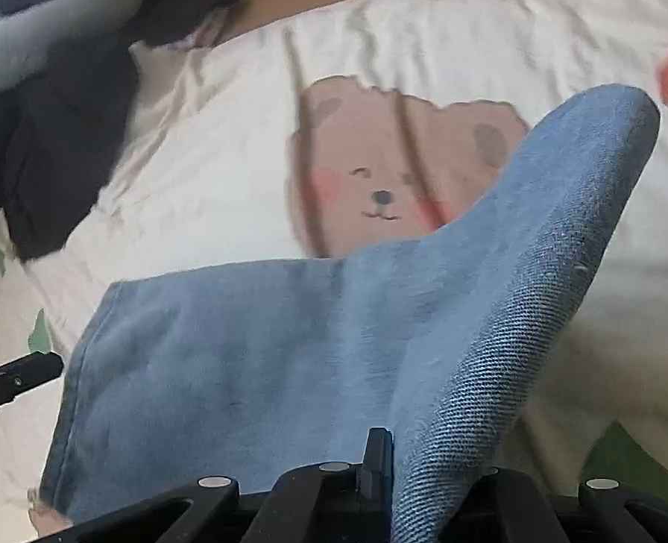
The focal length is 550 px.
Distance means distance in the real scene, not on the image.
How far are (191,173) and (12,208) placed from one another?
300 mm

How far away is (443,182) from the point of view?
1.242 feet

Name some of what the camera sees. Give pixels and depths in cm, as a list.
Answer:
- grey neck pillow [34,22]: 54.7 cm
- jeans [279,343]: 37.1 cm

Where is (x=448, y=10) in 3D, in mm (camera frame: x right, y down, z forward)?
(91, -225, 435)

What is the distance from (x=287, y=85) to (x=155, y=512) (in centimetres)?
44.8

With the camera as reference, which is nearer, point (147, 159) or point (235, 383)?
point (235, 383)

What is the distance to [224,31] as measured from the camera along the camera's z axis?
61.2 centimetres

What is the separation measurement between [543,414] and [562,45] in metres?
0.27

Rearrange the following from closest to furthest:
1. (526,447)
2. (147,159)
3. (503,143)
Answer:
(526,447)
(503,143)
(147,159)

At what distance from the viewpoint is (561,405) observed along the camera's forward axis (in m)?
0.29

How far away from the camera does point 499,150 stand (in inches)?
14.45

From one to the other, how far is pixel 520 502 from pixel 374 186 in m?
0.34

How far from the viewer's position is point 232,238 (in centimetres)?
45.4

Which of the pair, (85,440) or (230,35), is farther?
(230,35)

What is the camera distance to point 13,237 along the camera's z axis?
0.63m

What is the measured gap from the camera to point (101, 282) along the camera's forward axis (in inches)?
20.67

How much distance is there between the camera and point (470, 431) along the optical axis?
0.09 m

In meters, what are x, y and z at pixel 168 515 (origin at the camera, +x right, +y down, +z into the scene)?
(-0.027, 0.037, 0.079)
